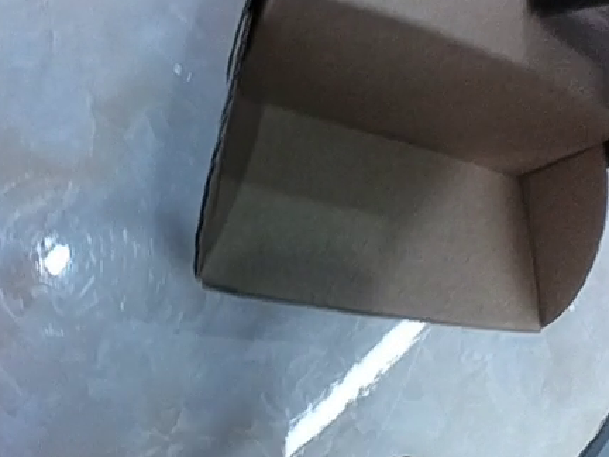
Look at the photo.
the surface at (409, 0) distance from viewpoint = 0.094 m
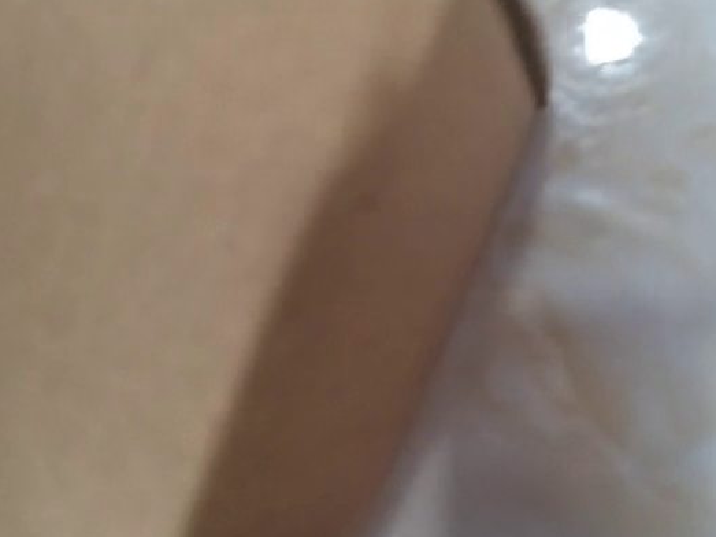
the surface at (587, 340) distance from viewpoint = 0.097 m
